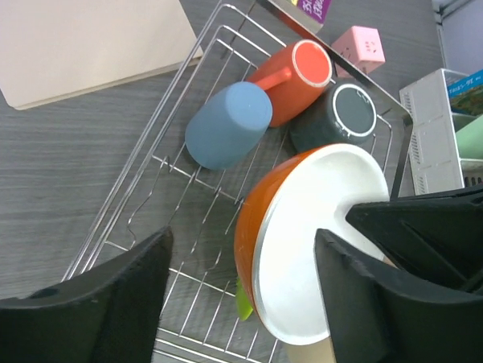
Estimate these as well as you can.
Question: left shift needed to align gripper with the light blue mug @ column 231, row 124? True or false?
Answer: true

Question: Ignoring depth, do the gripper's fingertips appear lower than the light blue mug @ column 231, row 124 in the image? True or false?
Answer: true

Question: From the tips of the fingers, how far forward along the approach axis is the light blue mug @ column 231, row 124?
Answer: 16.4 centimeters

